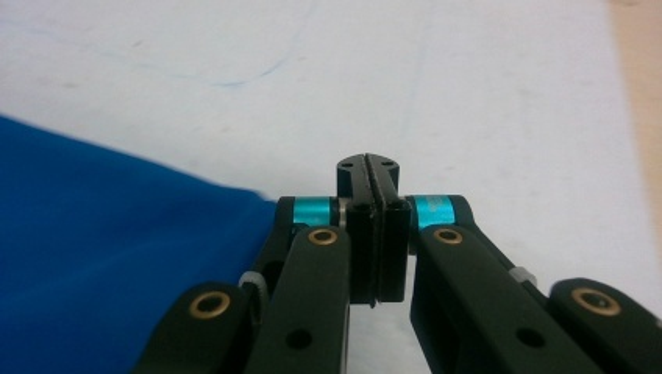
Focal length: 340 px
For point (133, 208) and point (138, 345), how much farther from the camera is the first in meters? Approx. 0.028 metres
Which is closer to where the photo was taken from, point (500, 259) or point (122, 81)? Point (500, 259)
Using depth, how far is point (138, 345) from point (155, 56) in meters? Approx. 0.138 metres
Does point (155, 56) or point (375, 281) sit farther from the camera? Point (155, 56)
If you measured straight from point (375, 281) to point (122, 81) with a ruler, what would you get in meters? Approx. 0.152 metres
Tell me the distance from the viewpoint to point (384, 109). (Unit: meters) Approx. 0.170 metres
